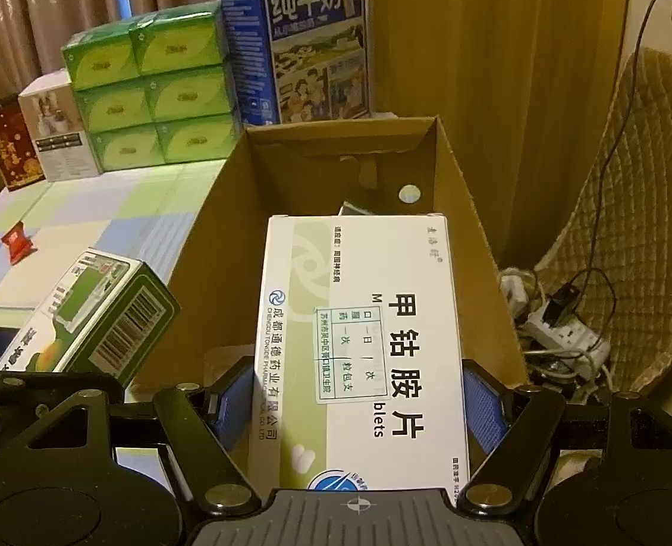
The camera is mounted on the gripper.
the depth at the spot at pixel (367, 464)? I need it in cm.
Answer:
11 cm
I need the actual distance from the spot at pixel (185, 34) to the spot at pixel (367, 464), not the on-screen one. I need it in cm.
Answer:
62 cm
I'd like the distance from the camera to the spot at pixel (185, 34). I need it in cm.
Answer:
54 cm
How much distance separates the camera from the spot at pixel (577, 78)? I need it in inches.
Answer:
29 in
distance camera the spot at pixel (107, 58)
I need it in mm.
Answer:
554 mm
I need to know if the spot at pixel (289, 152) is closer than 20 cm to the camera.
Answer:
no
